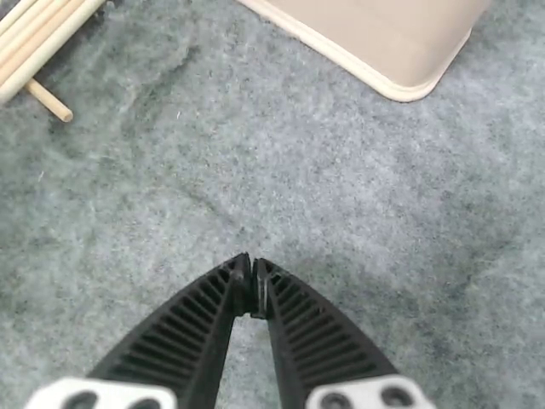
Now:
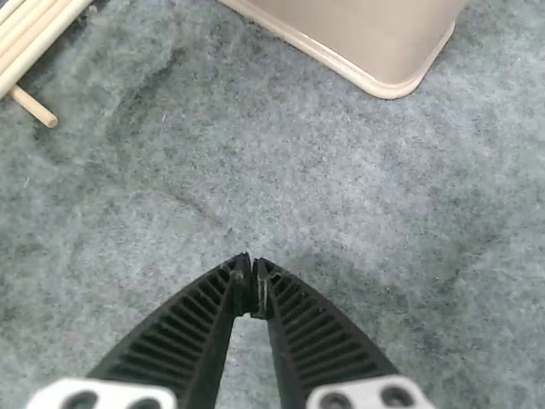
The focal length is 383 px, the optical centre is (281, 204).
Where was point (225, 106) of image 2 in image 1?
[239, 104]
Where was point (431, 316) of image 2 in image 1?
[441, 321]
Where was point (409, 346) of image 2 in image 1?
[419, 350]
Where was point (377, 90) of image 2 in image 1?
[392, 92]
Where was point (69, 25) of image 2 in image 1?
[86, 21]
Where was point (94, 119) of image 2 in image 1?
[109, 115]
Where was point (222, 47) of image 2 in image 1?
[238, 45]
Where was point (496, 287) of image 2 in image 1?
[508, 294]
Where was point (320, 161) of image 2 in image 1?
[333, 162]
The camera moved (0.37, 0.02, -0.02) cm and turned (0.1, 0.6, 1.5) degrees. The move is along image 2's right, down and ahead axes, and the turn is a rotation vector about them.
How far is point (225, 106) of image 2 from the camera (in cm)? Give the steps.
Same point in image 1: (239, 104)
Lens distortion: small
Corrected for the turn = (239, 104) rotated by (-0.1, -0.6, -1.5) degrees = (232, 106)
Parallax in x = 232 - 225 = 7 px, too small to triangulate
Estimated depth: about 17.9 cm
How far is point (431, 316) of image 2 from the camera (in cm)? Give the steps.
Same point in image 1: (441, 321)
Lens distortion: small
Corrected for the turn = (441, 321) rotated by (-0.1, -0.6, -1.5) degrees = (439, 317)
Parallax in x = 439 - 431 = 8 px, too small to triangulate
Estimated depth: about 15.7 cm
